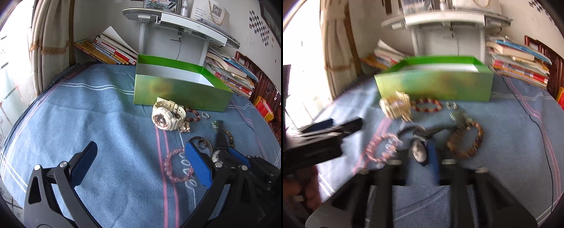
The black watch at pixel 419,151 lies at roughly 121 mm from the camera.
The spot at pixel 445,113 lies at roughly 211 mm from the camera.
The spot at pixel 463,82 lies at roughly 203 mm from the camera.
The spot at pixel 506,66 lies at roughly 304 mm from the camera.
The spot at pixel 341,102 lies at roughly 338 mm from the camera.
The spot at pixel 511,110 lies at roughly 183 mm from the camera.
